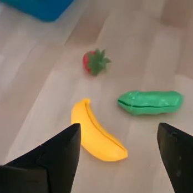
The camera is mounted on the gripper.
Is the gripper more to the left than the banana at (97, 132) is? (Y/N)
N
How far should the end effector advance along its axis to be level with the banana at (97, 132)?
Roughly 88 millimeters.
